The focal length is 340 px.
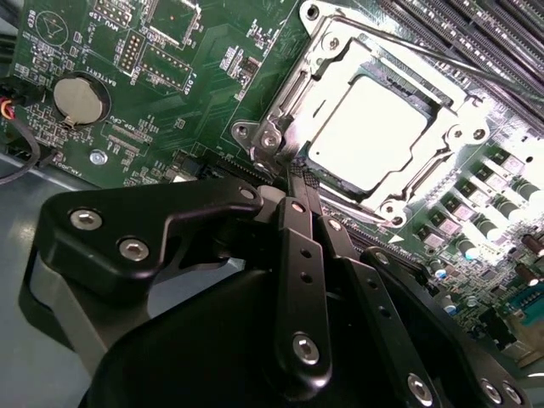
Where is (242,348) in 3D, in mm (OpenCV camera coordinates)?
(-6, 30, 68)

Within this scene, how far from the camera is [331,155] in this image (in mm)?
152

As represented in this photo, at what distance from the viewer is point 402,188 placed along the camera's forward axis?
0.163 m

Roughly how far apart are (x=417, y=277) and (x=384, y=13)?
0.455 ft

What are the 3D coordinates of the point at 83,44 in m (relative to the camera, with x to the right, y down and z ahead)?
(-0.076, -0.064, 0.135)

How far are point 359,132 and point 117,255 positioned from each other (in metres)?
0.112

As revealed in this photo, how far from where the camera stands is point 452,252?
190mm

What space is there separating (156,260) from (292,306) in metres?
0.031

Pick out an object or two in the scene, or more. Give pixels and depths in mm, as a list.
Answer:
- cpu cover [293, 94]: 139 mm

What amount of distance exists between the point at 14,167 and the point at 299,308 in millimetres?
152

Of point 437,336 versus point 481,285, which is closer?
point 437,336

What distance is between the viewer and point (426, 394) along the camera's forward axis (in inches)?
2.56

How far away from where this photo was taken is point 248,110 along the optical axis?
0.149 meters

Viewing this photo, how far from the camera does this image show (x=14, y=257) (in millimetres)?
174

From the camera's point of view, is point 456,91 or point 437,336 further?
point 456,91

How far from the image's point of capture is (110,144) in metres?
0.156

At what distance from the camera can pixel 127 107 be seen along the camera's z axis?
0.148m

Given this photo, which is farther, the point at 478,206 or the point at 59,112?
the point at 478,206
